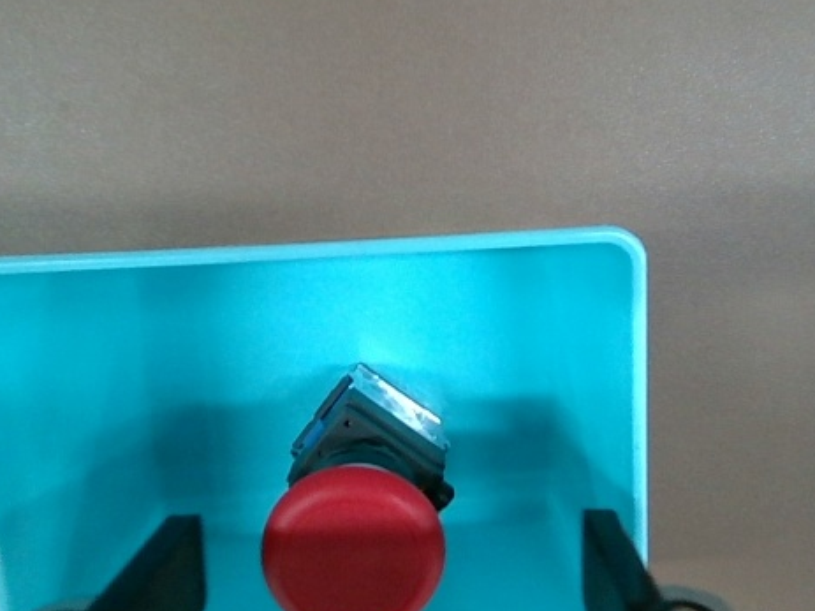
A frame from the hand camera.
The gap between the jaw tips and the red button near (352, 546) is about 27 mm.
